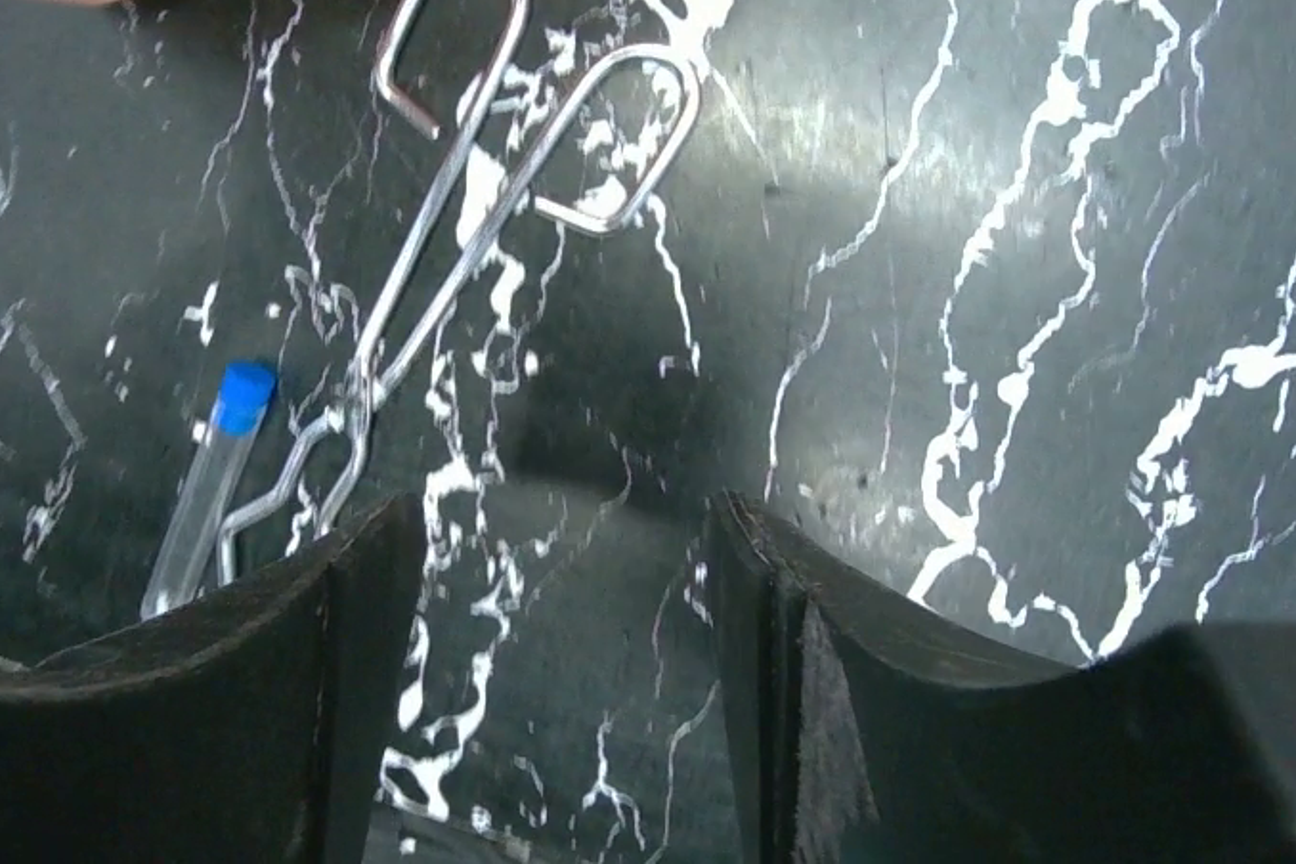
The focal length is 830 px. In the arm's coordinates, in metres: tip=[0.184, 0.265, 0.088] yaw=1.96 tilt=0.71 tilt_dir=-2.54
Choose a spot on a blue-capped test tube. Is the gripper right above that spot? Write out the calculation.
Blue-capped test tube: pixel (251, 381)
Spot straight below the gripper: (621, 428)
Error right in the picture ≈ -0.097 m
Error up in the picture ≈ 0.013 m
Picture right, in the arm's axes = (cos(yaw), sin(yaw)) = (cos(1.96), sin(1.96)) = (-0.379, 0.925)
Picture up, in the arm's axes = (-sin(yaw), cos(yaw)) = (-0.925, -0.379)
Move = error right × picture right + error up × picture up = -0.097 × (-0.379, 0.925) + 0.013 × (-0.925, -0.379) = (0.025, -0.095) m
Goal = tip + move = (0.184, 0.265) + (0.025, -0.095) = (0.209, 0.170) m
Length of the move = √(0.025² + (-0.095)²) = 0.098 m
Lined up (within 0.02 m)? 0.098 ≥ 0.02, so no
